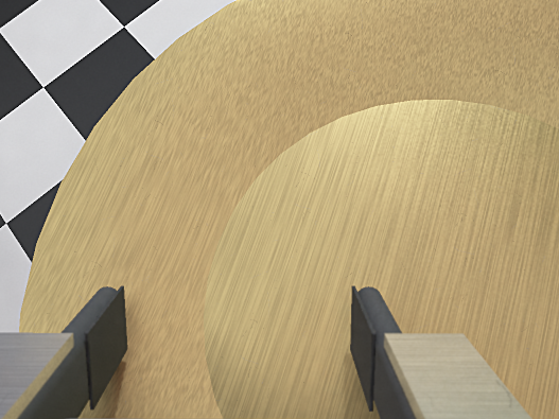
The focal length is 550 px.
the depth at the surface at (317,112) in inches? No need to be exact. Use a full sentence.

From the lens, the surface at (317,112) is about 8 inches away.

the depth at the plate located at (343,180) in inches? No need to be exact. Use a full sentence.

From the lens, the plate located at (343,180) is about 7 inches away.

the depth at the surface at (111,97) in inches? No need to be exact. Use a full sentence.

From the lens, the surface at (111,97) is about 9 inches away.

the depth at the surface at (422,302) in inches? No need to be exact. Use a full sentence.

From the lens, the surface at (422,302) is about 7 inches away.

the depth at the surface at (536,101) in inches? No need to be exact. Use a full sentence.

From the lens, the surface at (536,101) is about 7 inches away.

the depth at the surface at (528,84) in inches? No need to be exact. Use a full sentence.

From the lens, the surface at (528,84) is about 7 inches away.

